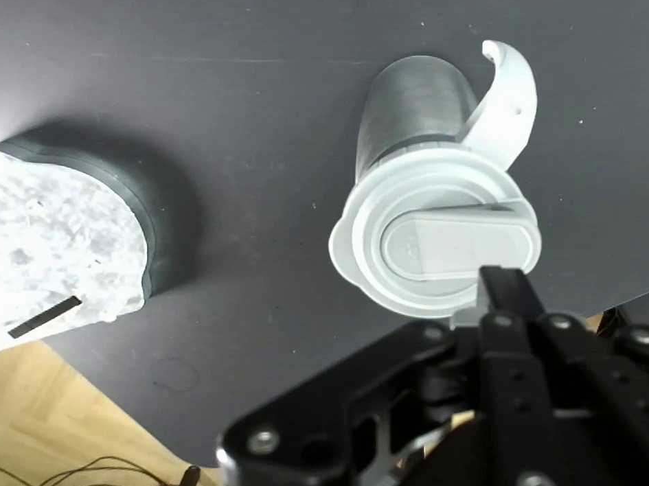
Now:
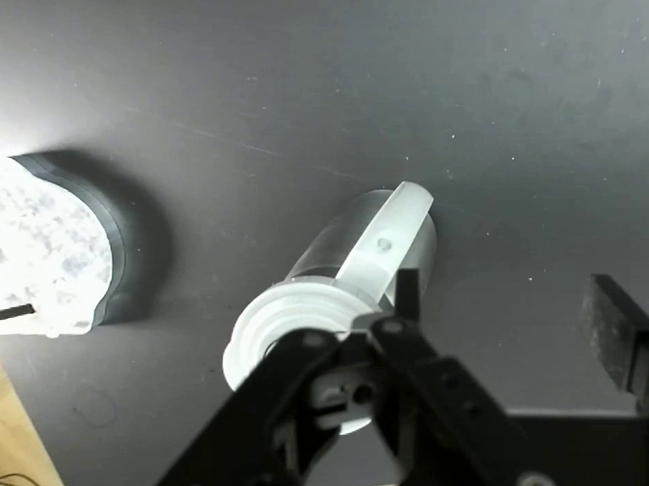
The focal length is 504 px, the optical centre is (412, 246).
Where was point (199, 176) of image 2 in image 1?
[200, 111]
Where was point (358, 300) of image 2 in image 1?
[477, 170]
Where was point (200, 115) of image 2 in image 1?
[178, 40]
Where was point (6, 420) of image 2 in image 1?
[73, 414]
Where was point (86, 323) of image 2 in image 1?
[137, 298]
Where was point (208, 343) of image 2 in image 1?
[266, 282]
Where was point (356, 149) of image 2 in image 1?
[364, 30]
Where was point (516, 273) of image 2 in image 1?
[564, 120]
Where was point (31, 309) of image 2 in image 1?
[77, 301]
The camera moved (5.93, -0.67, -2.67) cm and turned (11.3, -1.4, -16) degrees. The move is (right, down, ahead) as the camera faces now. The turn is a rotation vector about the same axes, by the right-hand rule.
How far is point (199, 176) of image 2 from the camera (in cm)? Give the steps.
In image 1: (200, 111)
Lens distortion: small
With the camera's turn undone = (200, 111) rotated by (-11.3, 1.4, 16) degrees = (252, 165)
Shift in x = 252 - 199 = 53 px
Pixels from centre = 252 - 412 = -160 px
Depth = (focal length * move right - pixels from centre * move ahead) / shift = (504 * 5.93 - (-160) * (-2.67)) / 53 = (2988.72 - 427.2) / 53 = 2561.52 / 53 = 48.3 cm
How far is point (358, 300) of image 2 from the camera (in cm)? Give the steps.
In image 1: (477, 170)
Lens distortion: small
With the camera's turn undone = (477, 170) rotated by (-11.3, 1.4, 16) degrees = (494, 291)
Shift in x = 494 - 358 = 136 px
Pixels from centre = 494 - 412 = 82 px
Depth = (focal length * move right - pixels from centre * move ahead) / shift = (504 * 5.93 - 82 * (-2.67)) / 136 = (2988.72 - (-218.94)) / 136 = 3207.66 / 136 = 23.6 cm
